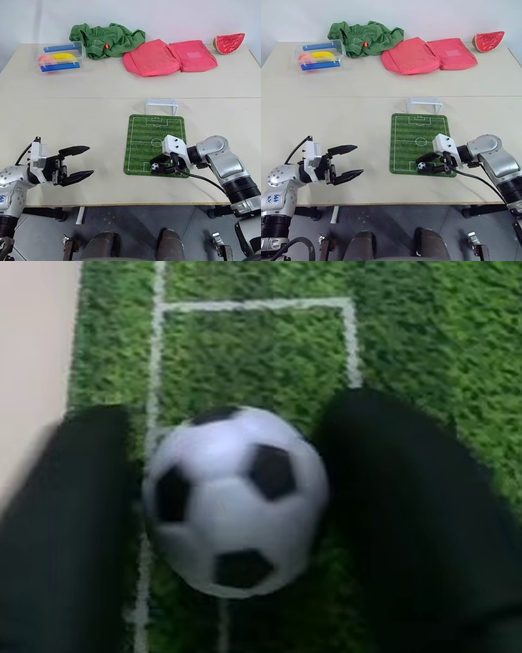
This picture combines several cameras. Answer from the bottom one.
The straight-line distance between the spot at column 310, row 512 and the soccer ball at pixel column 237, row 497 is 0.9 centimeters.
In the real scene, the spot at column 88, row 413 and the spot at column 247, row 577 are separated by 2.6 centimeters, point to point.
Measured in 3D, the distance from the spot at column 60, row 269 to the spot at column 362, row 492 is 6.7 centimeters.
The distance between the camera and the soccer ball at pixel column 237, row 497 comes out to 8.1 centimeters.
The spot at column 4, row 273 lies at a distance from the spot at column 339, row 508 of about 7.0 centimeters.
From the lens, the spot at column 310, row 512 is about 8.4 centimeters away.
